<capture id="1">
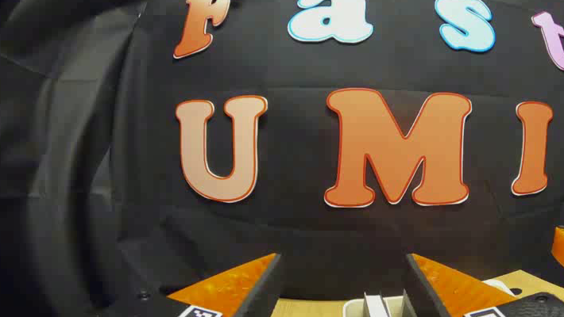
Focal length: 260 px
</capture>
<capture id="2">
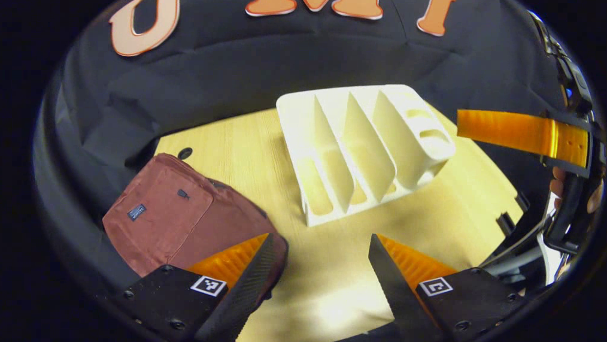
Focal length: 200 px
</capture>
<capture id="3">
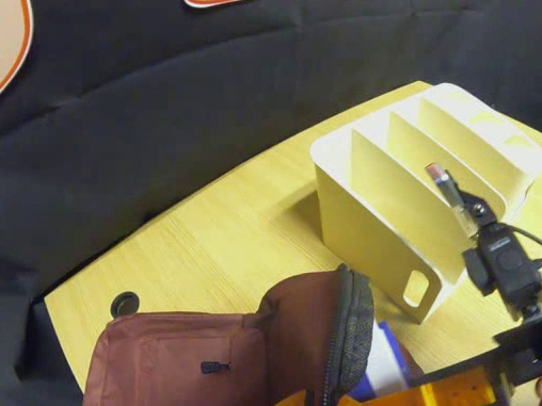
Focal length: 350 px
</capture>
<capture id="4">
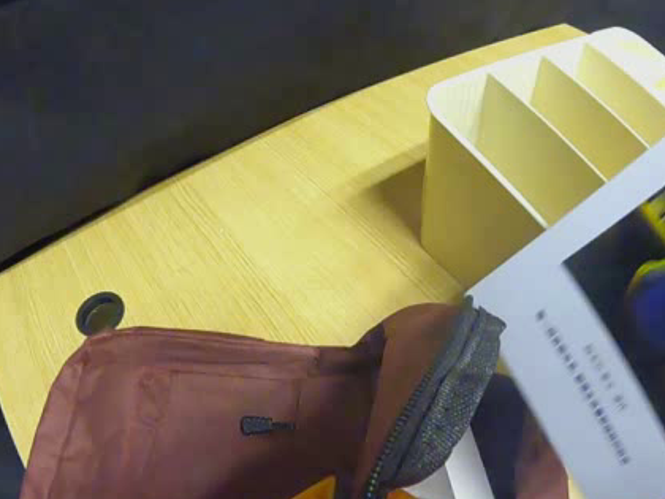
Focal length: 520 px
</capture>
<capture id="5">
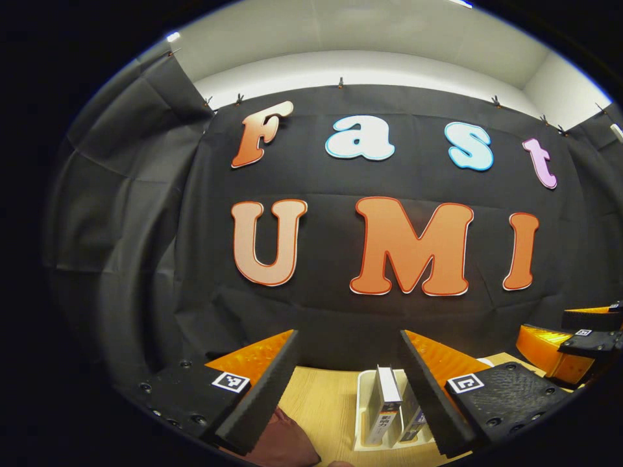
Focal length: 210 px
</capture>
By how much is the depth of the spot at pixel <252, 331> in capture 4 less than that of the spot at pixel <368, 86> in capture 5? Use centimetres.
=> 20
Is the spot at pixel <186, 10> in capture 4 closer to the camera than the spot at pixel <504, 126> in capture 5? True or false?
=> true
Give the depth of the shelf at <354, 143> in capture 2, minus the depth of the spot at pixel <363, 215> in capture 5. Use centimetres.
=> -13
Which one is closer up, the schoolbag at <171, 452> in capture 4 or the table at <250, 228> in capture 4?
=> schoolbag
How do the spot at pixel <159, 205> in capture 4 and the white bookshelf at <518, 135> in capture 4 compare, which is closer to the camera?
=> white bookshelf at <518, 135> in capture 4
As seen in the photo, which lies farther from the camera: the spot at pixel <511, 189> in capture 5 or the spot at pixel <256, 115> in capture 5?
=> spot at pixel <256, 115> in capture 5
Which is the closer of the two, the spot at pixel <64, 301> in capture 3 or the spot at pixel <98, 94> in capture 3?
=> spot at pixel <98, 94> in capture 3
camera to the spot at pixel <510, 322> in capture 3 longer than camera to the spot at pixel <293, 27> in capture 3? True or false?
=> false
